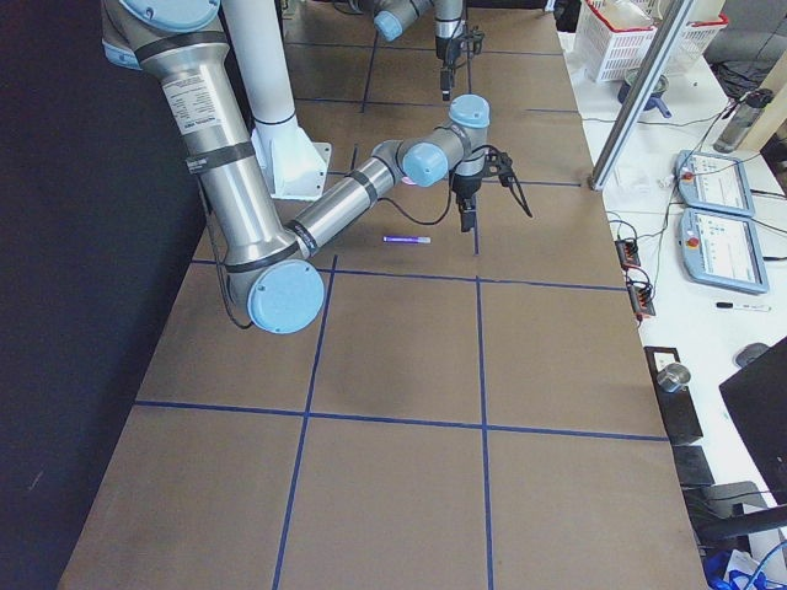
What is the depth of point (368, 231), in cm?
134.5
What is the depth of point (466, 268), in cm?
126.1
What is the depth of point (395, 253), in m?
1.29
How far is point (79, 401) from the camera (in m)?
0.99
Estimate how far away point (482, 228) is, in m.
1.35
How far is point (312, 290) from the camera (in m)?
0.69
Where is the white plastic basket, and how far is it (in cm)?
(700, 26), 180.6 cm
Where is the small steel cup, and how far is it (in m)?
(673, 376), 1.087 m
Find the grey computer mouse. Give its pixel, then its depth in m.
(751, 352), 1.189 m
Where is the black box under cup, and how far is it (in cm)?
(679, 411), 106.6 cm
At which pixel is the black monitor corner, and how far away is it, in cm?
(756, 393), 90.2 cm
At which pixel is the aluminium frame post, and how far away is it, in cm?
(638, 39), 179.5 cm
